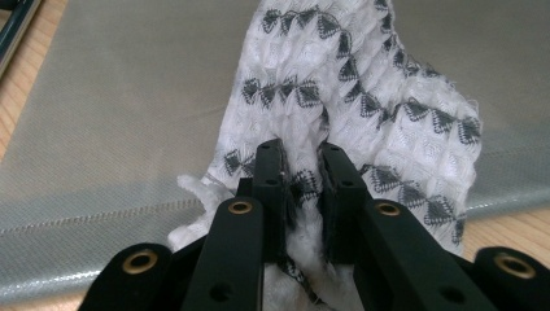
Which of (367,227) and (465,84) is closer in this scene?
(367,227)

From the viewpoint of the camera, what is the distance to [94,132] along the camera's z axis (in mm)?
142

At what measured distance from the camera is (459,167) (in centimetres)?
9.6

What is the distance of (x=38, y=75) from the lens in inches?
6.47

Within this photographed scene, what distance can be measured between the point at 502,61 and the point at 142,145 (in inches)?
8.32

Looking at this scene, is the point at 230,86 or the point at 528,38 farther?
the point at 528,38

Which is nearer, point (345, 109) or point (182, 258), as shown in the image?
point (182, 258)

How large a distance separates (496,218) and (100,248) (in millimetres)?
163

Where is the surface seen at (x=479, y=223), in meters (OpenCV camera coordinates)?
(0.086, 0.029, 0.117)

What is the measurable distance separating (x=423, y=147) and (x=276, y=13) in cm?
7.7

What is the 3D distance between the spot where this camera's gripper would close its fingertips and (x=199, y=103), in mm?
72

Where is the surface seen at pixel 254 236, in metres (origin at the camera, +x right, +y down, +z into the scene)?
(-0.004, 0.017, 0.061)

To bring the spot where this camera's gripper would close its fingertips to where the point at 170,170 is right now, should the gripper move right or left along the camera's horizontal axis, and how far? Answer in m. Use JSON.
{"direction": "left", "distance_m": 0.057}

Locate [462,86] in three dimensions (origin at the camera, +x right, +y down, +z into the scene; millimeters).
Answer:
(106, -39, 158)

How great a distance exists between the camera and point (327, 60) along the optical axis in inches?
4.14

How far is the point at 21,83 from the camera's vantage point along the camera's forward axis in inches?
6.34

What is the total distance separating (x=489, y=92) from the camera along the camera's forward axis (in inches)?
6.11

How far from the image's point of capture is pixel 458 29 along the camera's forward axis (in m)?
0.186

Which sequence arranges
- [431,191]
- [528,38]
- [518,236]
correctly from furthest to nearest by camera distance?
[528,38]
[518,236]
[431,191]

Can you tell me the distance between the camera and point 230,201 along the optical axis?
0.073 m

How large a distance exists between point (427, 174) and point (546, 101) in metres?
0.117

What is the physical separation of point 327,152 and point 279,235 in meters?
0.031

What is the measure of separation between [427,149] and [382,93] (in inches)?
1.07

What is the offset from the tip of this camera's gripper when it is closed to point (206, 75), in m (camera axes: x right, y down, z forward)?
(-0.048, -0.053, 0.050)

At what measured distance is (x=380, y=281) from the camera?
0.062m

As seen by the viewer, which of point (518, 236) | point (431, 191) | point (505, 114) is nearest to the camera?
point (431, 191)

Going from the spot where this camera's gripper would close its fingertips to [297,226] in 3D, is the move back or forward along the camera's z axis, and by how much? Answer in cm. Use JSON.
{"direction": "back", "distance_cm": 2.8}
